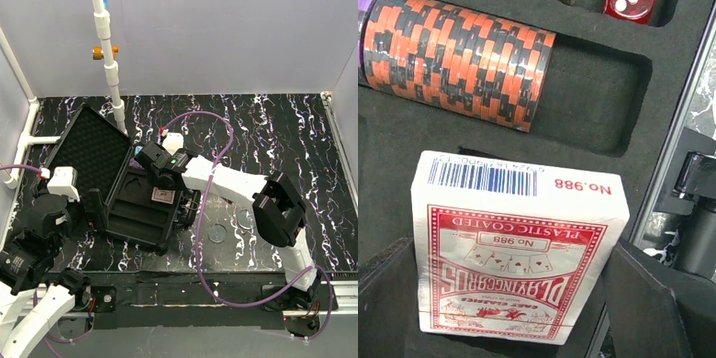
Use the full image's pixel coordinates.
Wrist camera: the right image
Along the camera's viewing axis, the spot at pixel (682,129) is 6 inches out.
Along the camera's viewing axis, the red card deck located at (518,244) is 5 inches out.
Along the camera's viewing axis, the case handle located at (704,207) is 8 inches out.
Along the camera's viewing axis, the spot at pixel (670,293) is 4 inches out.
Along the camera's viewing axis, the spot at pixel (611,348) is 8 inches out.
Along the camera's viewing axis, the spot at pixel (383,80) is 6 inches out.
